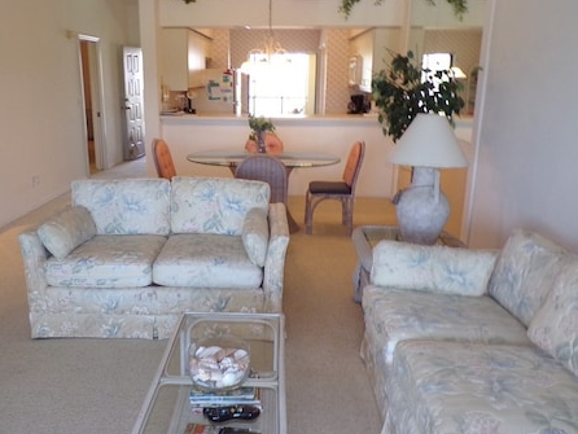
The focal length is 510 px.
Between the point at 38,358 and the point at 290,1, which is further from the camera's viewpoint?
the point at 290,1

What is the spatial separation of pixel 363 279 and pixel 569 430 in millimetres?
1747

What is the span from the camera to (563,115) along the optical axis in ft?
8.77

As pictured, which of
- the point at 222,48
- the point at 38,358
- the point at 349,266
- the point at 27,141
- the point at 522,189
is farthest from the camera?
the point at 222,48

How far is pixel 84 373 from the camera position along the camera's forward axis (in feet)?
8.12

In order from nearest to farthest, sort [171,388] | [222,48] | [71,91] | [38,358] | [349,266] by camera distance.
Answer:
[171,388] → [38,358] → [349,266] → [71,91] → [222,48]

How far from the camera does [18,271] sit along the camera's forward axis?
3.76 metres

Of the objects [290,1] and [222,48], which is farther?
[222,48]

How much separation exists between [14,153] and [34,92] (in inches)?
31.6

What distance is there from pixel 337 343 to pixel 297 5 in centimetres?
431

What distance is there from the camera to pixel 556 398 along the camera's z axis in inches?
66.2

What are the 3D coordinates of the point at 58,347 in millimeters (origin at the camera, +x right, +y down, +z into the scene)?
(-1256, 715, 2704)

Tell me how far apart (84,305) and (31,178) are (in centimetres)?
335

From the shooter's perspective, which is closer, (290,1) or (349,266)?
(349,266)

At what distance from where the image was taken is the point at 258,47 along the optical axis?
9105 millimetres

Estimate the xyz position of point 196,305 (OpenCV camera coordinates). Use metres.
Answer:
(-0.51, 0.48, 2.75)

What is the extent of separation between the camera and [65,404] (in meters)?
2.24

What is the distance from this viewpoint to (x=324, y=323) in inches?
123

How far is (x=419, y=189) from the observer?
296 cm

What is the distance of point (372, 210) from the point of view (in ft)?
19.0

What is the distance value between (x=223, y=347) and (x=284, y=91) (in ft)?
27.7

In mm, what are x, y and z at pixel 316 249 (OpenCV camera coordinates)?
(234, 278, 4418)

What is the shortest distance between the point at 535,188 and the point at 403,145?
2.54 feet
